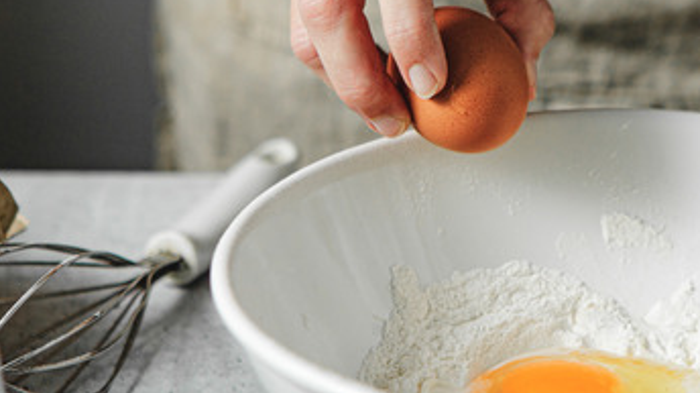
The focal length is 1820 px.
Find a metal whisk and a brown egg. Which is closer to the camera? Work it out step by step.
Metal whisk: pixel (88, 298), depth: about 74.7 cm
Brown egg: pixel (473, 86), depth: about 67.1 cm
Depths: 67.1 < 74.7
Closer: brown egg
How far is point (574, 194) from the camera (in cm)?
72.3
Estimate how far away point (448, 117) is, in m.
0.670
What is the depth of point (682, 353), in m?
0.679
